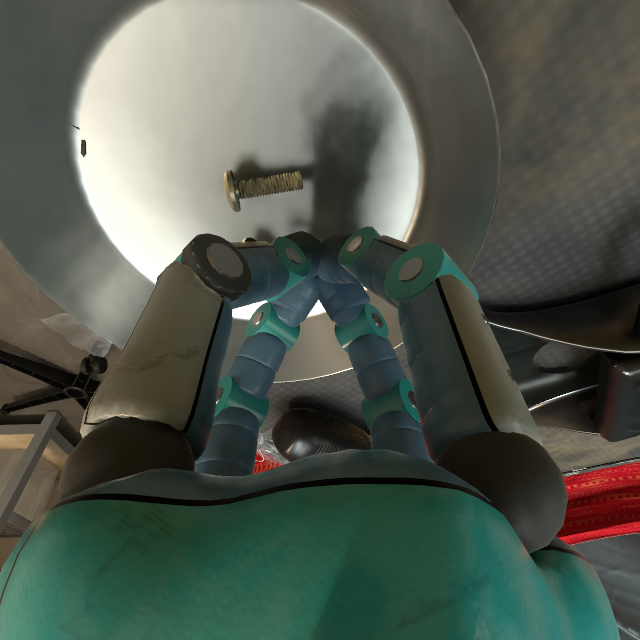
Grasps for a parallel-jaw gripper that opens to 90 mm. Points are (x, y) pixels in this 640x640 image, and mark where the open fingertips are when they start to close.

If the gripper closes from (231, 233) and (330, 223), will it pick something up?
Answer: No

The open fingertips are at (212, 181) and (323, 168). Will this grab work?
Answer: Yes

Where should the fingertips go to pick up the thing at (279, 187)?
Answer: [[193, 179], [339, 181]]

